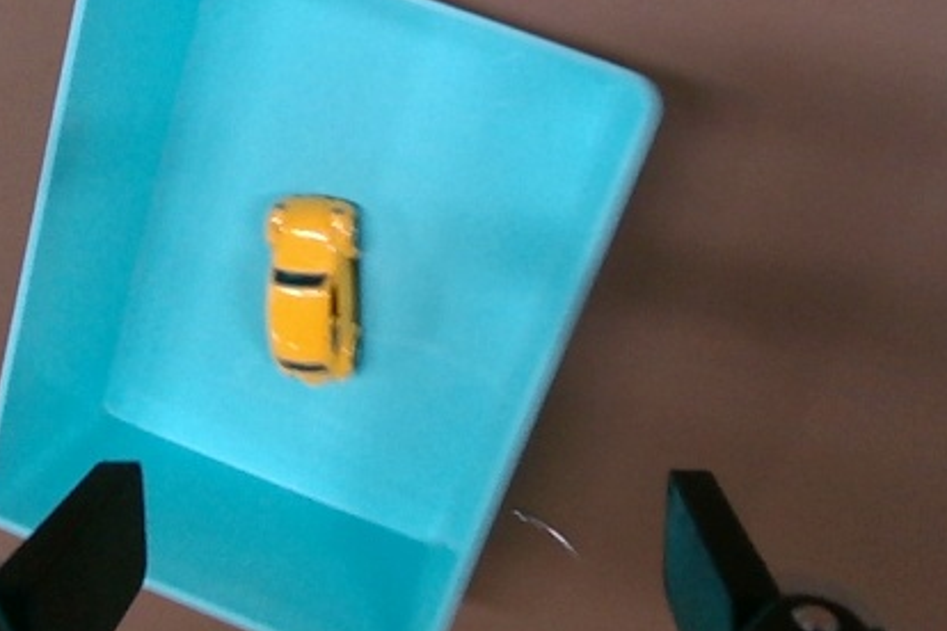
Prompt: Would the gripper still be short of the yellow beetle car after advancing 200 millimeters in the direction it points? Yes or no?
Response: yes

Prompt: Which way is the yellow beetle car from the fingertips, left or right, and how far? Reply in plain English.
Response: Probably 70 millimeters left.

Prompt: Along the gripper's own up/down axis, how far is the yellow beetle car from the gripper's pointing line? Reply in plain English.
Response: It's 14 millimeters up.

